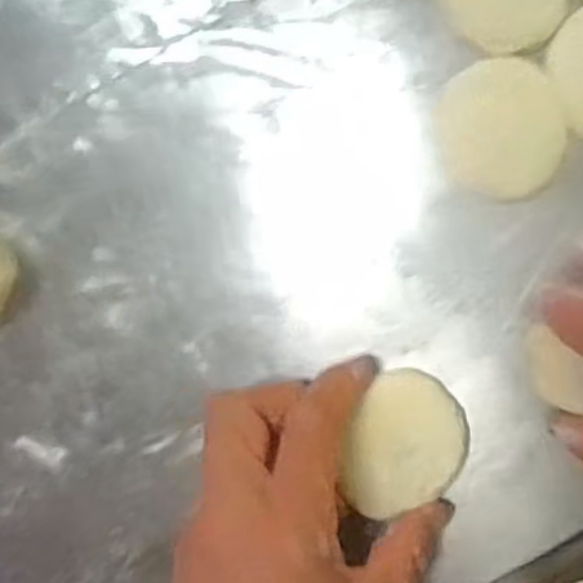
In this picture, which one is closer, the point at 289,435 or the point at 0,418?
the point at 289,435

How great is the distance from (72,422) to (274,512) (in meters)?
0.130

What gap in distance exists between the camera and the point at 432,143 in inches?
14.97

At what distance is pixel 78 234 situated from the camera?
1.367 feet

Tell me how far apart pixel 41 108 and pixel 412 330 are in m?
0.199

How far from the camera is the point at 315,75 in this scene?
386mm

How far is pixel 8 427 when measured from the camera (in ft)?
1.409

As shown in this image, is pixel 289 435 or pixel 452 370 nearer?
pixel 289 435

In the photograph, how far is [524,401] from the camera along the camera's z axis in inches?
15.14

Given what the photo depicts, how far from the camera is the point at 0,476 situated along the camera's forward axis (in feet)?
1.420

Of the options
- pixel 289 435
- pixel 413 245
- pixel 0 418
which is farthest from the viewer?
pixel 0 418

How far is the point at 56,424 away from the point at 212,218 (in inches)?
4.78

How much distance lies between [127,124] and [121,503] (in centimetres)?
17.6

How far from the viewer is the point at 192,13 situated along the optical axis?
395 mm

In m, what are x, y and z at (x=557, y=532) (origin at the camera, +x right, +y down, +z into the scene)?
(0.122, 0.110, 0.384)

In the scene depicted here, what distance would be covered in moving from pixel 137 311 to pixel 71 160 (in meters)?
0.077

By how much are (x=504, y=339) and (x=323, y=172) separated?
0.375 feet

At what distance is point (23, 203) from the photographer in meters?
0.419

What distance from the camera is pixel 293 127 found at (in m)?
0.391

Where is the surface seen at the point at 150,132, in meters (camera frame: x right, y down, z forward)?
(-0.064, -0.074, 0.404)

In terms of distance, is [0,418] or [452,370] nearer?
[452,370]

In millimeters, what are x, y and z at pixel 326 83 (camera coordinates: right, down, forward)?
(16, -96, 386)

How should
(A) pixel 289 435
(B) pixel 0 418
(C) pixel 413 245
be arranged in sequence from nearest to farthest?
(A) pixel 289 435 → (C) pixel 413 245 → (B) pixel 0 418
